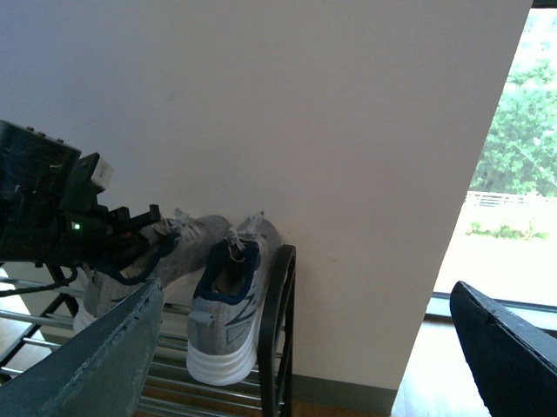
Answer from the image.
[INFO] the spot at column 244, row 286 z distance from camera (millimeters): 392
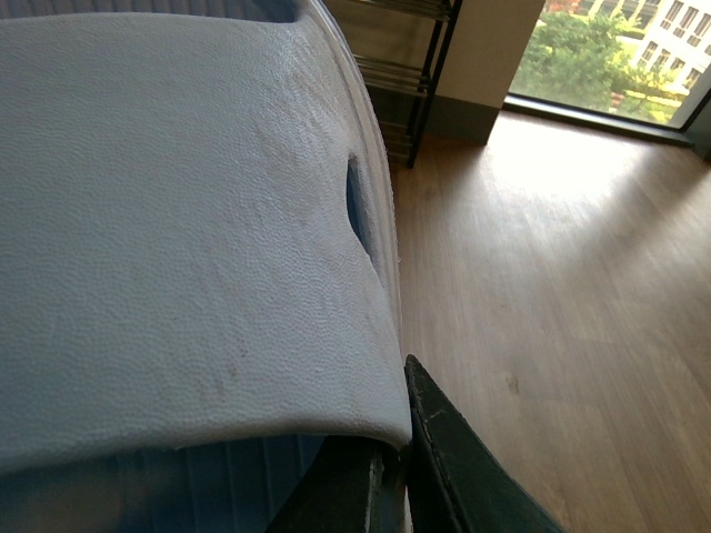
[INFO] the spot at column 567, row 393 z distance from camera (millimeters): 731
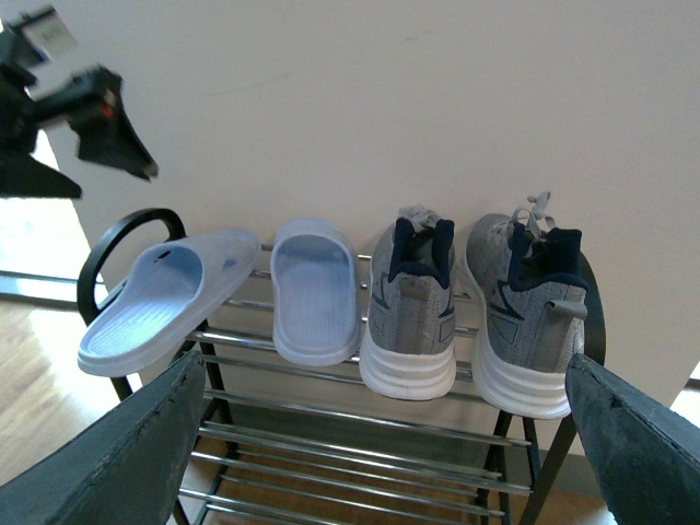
[INFO] the spot at column 445, row 147 z distance from camera (millimeters): 493
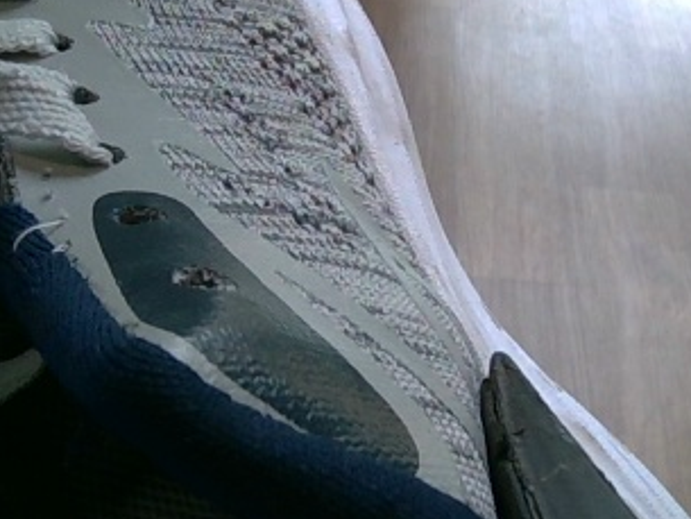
[INFO] the spot at column 55, row 184 z distance from camera (millimeters): 89
